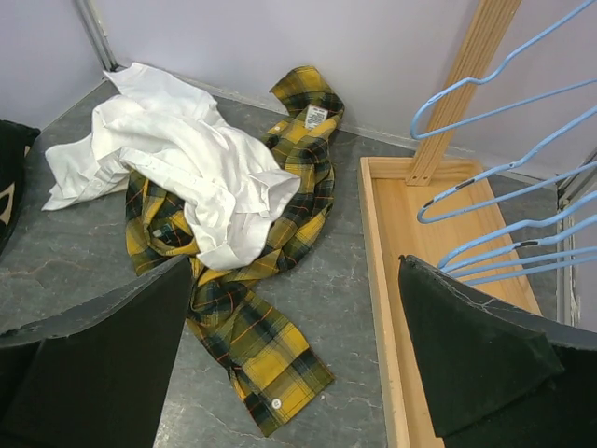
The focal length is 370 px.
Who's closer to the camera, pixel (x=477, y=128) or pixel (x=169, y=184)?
pixel (x=169, y=184)
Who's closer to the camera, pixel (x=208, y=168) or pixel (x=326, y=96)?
pixel (x=208, y=168)
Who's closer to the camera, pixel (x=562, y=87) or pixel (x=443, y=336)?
pixel (x=443, y=336)
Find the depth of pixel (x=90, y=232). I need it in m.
0.666 m
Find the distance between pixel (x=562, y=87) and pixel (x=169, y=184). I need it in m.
0.696 m
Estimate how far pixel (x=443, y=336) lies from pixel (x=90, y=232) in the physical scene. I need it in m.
0.705 m
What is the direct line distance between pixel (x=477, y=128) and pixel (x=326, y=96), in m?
0.318 m
